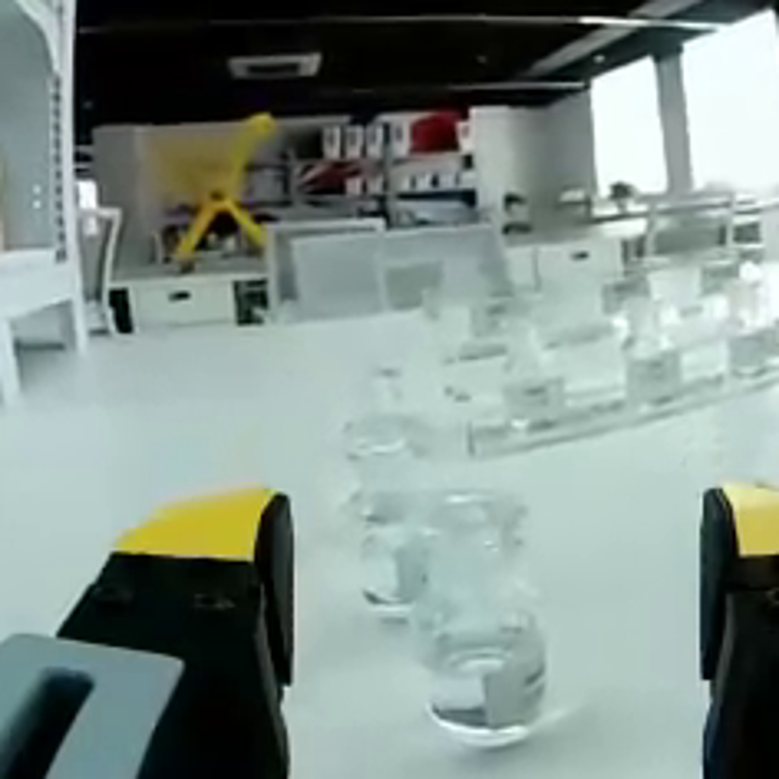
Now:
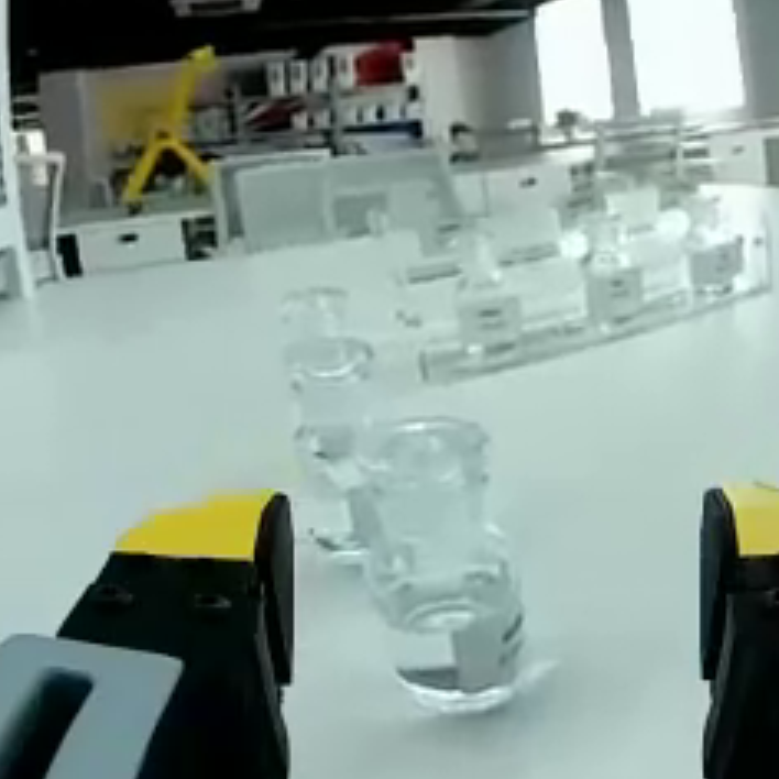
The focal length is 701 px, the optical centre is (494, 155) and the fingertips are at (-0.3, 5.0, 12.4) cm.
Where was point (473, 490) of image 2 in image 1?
[510, 552]
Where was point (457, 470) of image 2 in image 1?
[496, 536]
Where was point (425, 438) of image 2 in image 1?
[469, 507]
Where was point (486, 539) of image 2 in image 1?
[519, 596]
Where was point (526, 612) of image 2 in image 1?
[549, 659]
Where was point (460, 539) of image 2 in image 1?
[495, 596]
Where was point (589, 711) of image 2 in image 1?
[608, 748]
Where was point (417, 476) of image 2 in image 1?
[460, 540]
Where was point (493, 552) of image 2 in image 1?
[524, 608]
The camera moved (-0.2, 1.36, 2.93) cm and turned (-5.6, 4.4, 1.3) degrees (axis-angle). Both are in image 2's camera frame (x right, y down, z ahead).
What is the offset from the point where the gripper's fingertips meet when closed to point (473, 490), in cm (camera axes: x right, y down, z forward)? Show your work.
In image 1: (510, 552)
Lens distortion: too large to triangulate
Estimated depth ≈ 17.7 cm
Right of the camera ≈ -0.6 cm
Down from the camera ≈ 9.2 cm
Offset = (right, down, depth) − fingertips = (-0.6, 9.2, 17.7) − (-0.3, 5.0, 12.4) = (-0.3, 4.2, 5.3) cm
Between the fingers? no
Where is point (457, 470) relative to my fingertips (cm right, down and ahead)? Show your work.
In image 1: (496, 536)
Lens distortion: too large to triangulate
Estimated depth ≈ 17.4 cm
Right of the camera ≈ -1.0 cm
Down from the camera ≈ 8.4 cm
Offset = (right, down, depth) − fingertips = (-1.0, 8.4, 17.4) − (-0.3, 5.0, 12.4) = (-0.7, 3.4, 5.0) cm
Between the fingers? no
